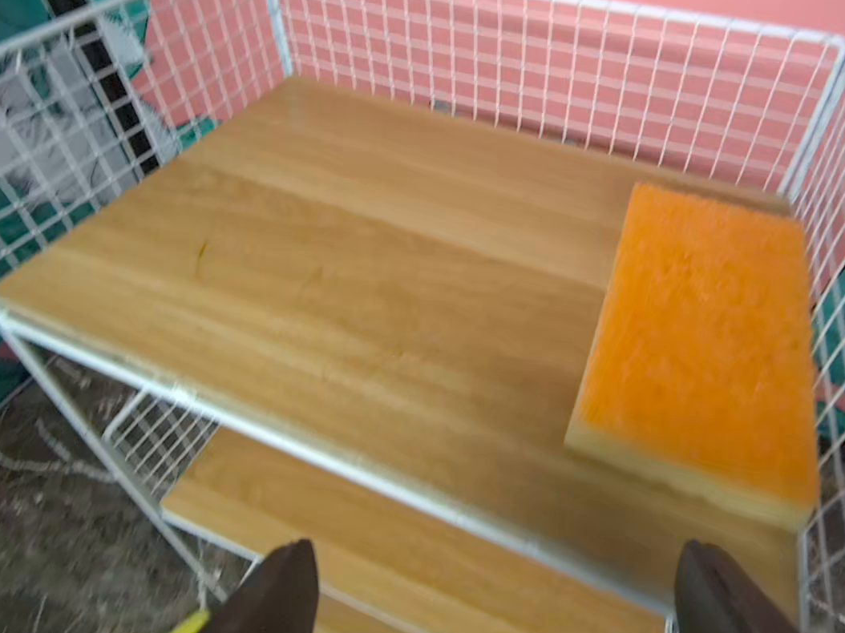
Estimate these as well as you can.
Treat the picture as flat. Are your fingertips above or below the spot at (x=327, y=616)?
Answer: above
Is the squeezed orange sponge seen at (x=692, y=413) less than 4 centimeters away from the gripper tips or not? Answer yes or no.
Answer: no
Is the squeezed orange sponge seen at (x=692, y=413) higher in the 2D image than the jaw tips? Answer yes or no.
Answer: yes
